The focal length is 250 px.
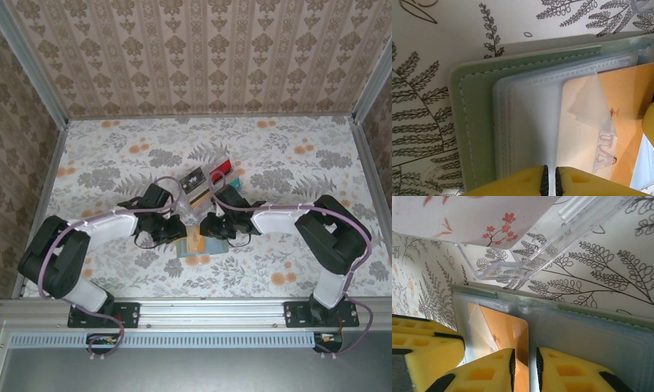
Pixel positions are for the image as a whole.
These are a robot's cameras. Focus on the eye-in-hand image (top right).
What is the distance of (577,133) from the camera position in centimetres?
10.4

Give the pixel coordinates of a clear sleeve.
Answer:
(533, 124)

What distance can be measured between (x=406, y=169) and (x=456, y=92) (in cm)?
3.0

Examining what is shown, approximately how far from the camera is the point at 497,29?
0.079 metres

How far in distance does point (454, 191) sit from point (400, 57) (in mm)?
54

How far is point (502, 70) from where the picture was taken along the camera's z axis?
0.085m

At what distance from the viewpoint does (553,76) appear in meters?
0.089

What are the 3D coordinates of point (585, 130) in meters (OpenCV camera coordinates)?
(0.026, 0.014, 0.105)

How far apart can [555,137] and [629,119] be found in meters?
0.039

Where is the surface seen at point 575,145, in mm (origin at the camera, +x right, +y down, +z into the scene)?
(22, 20, 107)

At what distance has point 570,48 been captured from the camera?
9.4 centimetres

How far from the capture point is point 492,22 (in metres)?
0.078

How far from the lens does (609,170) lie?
12.3 centimetres

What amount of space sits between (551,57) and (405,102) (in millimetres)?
49

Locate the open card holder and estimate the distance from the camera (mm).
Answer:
(474, 124), 89 mm

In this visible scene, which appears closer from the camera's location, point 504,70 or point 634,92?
point 504,70

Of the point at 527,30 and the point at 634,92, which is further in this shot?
the point at 634,92

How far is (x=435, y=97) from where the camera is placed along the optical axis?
0.080 m

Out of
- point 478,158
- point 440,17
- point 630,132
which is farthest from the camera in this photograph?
point 630,132
